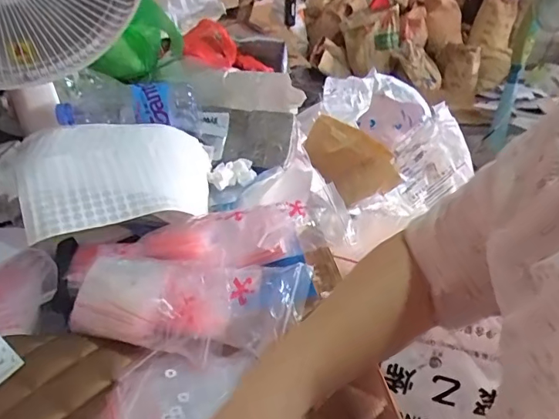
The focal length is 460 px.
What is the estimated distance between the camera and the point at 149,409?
0.382 m

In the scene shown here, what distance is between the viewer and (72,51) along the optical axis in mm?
578

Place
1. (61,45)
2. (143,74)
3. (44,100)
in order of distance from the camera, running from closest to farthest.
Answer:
(61,45) < (44,100) < (143,74)

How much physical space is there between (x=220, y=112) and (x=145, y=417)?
0.461 metres

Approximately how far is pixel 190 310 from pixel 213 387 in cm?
7.7

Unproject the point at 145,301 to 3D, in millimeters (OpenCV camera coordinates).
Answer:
(-128, 88, 438)

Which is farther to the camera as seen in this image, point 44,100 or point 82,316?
point 44,100

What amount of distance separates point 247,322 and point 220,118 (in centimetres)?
36.4

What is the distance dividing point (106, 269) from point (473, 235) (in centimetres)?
34.8

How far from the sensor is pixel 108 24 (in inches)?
23.02

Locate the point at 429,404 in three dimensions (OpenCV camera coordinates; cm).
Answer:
(23.4, 30.5, 71.8)

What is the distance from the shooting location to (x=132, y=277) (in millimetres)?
451

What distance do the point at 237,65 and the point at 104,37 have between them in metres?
0.302

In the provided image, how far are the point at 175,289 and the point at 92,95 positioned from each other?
0.384 m

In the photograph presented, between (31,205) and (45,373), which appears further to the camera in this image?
(31,205)

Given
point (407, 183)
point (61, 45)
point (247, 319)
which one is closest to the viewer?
point (247, 319)

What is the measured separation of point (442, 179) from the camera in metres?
1.712

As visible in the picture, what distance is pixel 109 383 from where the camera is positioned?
0.415 m

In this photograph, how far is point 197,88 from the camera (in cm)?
76.2

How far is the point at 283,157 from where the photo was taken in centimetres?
70.9

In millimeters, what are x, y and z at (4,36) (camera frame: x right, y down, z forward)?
(-311, -195, 518)

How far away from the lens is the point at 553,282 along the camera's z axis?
0.211 meters

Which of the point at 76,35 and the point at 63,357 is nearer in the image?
the point at 63,357
